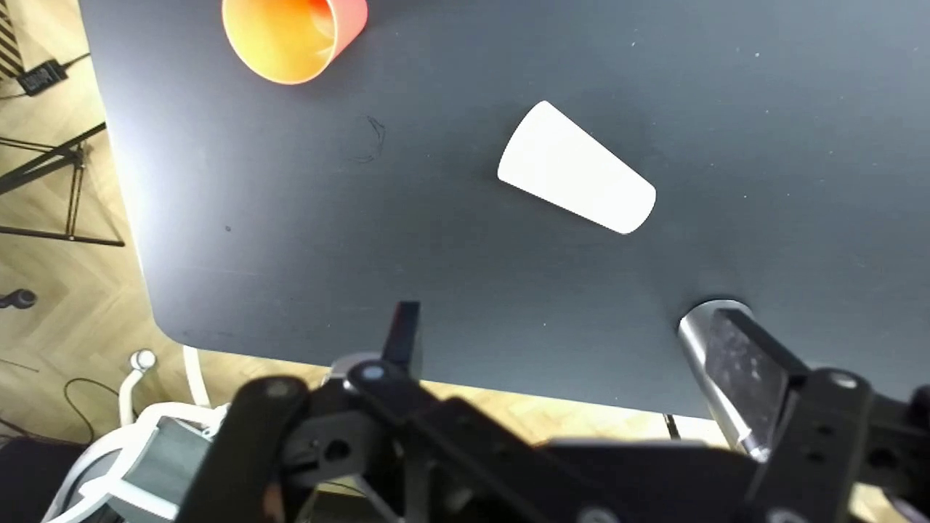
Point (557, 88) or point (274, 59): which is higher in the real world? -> Point (274, 59).
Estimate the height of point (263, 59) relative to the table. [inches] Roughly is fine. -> Approx. 4 inches.
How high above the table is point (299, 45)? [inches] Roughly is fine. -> Approx. 2 inches.
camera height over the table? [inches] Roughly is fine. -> Approx. 23 inches.
